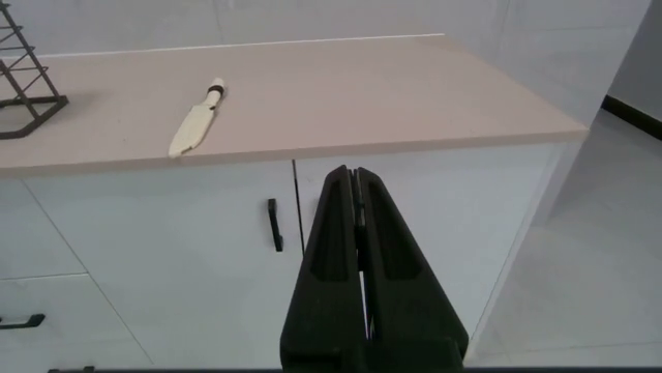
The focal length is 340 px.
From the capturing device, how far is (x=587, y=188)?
1.447 m

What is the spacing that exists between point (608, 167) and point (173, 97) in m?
1.829

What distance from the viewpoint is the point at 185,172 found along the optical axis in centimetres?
51.6

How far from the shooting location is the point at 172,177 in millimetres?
519

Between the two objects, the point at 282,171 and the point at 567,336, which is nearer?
the point at 282,171

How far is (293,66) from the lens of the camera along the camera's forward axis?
0.713 meters

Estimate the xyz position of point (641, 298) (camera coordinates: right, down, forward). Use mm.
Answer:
(1007, 356, 1075)

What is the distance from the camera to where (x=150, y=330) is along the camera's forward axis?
820 millimetres

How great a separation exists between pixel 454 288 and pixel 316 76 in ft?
1.789

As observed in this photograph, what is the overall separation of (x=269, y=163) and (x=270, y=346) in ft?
1.990

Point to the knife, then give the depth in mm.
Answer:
[194,118], 535 mm

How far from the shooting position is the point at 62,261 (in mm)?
638

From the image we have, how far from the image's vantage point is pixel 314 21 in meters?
0.935

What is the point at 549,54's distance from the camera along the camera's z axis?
1.071 meters

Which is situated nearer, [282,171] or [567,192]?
[282,171]

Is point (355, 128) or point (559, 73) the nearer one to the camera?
point (355, 128)

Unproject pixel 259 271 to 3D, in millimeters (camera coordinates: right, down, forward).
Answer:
(-143, 173, 691)

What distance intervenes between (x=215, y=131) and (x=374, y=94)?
0.936 feet
